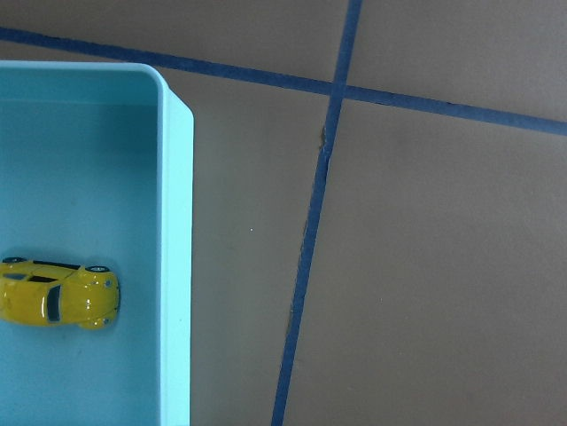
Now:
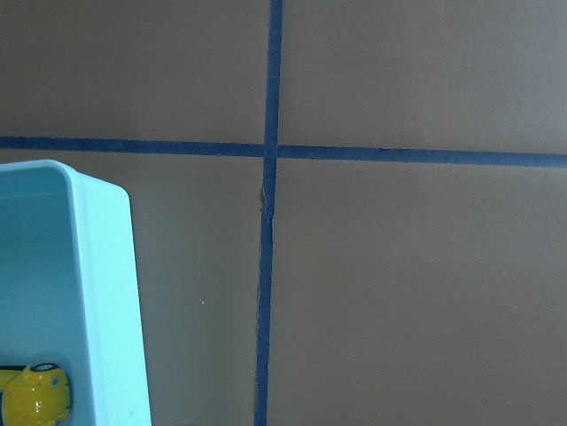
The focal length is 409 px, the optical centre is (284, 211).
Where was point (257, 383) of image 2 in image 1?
[292, 311]
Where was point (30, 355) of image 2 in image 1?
[83, 256]
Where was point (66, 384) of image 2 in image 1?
[117, 287]
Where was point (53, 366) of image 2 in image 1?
[105, 269]
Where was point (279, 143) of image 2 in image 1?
[348, 83]
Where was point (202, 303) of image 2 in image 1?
[251, 229]
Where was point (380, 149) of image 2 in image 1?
[447, 103]
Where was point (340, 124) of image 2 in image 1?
[412, 72]
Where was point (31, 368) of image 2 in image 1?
[86, 268]
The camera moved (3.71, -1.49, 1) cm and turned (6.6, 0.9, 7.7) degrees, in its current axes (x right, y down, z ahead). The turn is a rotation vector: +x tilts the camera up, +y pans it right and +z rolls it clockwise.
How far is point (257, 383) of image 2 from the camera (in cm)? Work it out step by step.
Same point in image 1: (292, 311)
Lens distortion: small
Without the rotation = (292, 311) rotated by (-6.6, -0.9, -7.7) degrees = (303, 361)
Disparity in x = 303 - 257 = 46 px
Pixels from centre = 303 - 284 = 19 px
Depth = (focal length × move right - pixels from centre × move ahead) / disparity = (409 × 3.71 - 19 × 1) / 46 = (1517.39 - 19) / 46 = 1498.39 / 46 = 32.6 cm
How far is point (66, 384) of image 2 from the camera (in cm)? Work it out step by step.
Same point in image 1: (117, 287)
Lens distortion: small
Without the rotation = (117, 287) rotated by (-6.6, -0.9, -7.7) degrees = (119, 361)
Disparity in x = 119 - 66 = 53 px
Pixels from centre = 119 - 284 = -165 px
Depth = (focal length × move right - pixels from centre × move ahead) / disparity = (409 × 3.71 - (-165) × 1) / 53 = (1517.39 - (-165)) / 53 = 1682.39 / 53 = 31.7 cm
